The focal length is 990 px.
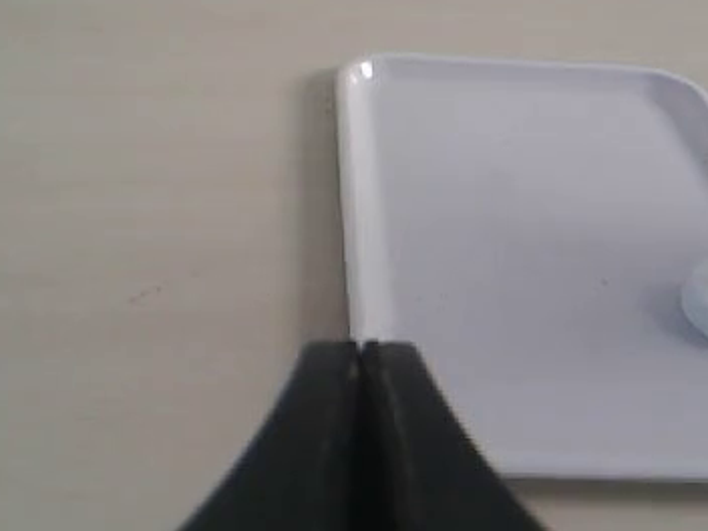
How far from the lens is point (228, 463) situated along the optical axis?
0.314 meters

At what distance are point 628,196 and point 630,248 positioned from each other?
3.7 cm

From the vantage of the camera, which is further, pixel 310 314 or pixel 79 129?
pixel 79 129

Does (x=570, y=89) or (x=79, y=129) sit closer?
(x=79, y=129)

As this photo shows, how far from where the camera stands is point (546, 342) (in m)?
0.366

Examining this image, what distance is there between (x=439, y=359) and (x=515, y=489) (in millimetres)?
56

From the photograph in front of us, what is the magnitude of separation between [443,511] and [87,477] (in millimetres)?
243

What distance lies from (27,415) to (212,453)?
0.197 feet

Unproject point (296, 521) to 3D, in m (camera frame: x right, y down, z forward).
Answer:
(-0.004, 0.020, 0.081)

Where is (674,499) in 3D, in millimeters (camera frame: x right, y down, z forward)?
(100, 72, 320)

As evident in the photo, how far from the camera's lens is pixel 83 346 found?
34.4cm

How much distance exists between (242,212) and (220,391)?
95 mm

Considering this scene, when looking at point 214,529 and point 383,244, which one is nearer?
point 214,529

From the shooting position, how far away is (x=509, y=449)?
0.326 m

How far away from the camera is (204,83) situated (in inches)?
18.80

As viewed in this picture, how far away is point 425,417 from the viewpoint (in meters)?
0.098

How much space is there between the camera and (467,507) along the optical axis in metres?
0.083

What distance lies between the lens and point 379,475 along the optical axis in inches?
3.70

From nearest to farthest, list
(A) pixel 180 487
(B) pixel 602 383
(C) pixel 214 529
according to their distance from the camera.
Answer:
(C) pixel 214 529, (A) pixel 180 487, (B) pixel 602 383

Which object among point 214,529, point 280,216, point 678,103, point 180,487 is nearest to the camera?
point 214,529

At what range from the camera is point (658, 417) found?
13.56 inches

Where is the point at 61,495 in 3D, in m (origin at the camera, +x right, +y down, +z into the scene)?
(-0.085, 0.066, 0.301)

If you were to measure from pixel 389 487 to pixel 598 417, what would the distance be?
0.875 feet
